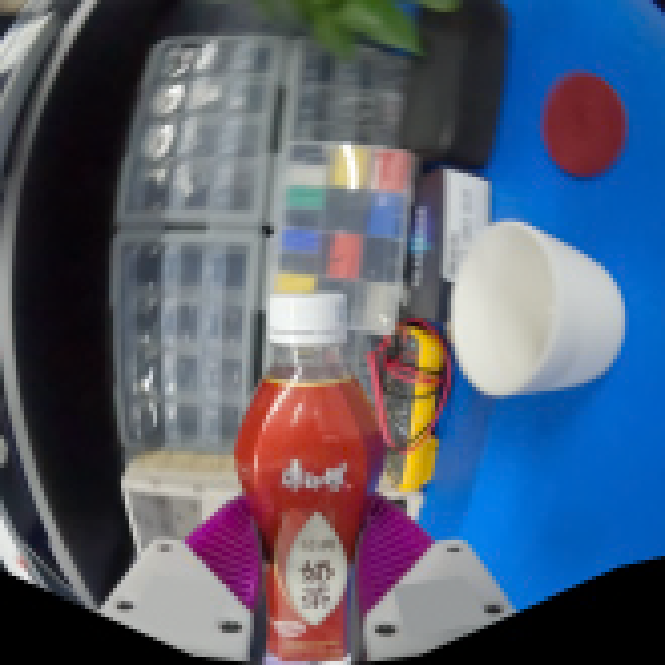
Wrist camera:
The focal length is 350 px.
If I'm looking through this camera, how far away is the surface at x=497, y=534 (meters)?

0.239 meters.

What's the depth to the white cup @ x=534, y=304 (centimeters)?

17.6 centimeters.

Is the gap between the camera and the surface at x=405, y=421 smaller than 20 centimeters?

No.

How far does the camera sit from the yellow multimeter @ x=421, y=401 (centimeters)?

34.6 centimeters.

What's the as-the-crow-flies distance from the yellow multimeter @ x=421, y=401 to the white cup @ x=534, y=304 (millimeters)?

192 millimeters.

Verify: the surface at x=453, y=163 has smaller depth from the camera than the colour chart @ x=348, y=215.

Yes.

